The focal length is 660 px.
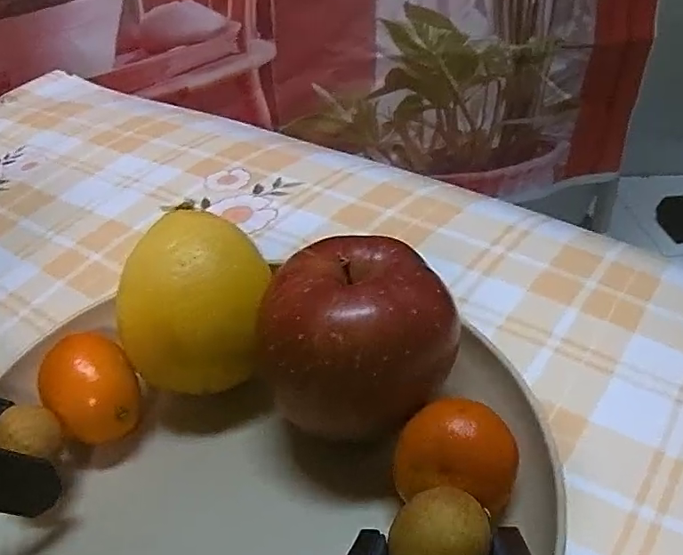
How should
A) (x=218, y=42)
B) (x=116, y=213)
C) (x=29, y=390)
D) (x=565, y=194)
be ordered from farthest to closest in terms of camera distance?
1. (x=565, y=194)
2. (x=218, y=42)
3. (x=116, y=213)
4. (x=29, y=390)

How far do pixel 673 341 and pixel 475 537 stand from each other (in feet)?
0.531

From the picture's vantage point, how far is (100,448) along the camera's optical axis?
21.5 centimetres

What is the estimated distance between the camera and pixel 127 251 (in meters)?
0.317

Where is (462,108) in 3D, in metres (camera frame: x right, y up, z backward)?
(0.140, 0.208, -0.780)

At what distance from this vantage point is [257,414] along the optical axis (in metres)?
0.221

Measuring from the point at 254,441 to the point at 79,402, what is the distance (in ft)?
0.196

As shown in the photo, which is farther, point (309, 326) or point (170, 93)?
point (170, 93)

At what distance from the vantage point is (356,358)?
17.5 centimetres

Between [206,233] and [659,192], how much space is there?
48.68 inches

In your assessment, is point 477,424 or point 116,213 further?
point 116,213

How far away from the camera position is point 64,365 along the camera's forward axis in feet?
0.679

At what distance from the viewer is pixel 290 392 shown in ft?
0.609

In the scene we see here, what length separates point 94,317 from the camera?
9.46 inches

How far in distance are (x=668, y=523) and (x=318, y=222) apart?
0.210 m

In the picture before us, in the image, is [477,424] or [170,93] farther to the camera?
[170,93]

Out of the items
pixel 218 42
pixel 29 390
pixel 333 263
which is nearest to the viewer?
pixel 333 263

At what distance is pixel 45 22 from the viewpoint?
56.6cm

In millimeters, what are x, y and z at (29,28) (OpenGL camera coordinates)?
(-306, 249, -564)

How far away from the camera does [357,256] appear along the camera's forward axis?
7.73 inches

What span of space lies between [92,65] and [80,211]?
321 millimetres

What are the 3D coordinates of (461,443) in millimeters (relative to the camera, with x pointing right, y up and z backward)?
(31, -43, -169)
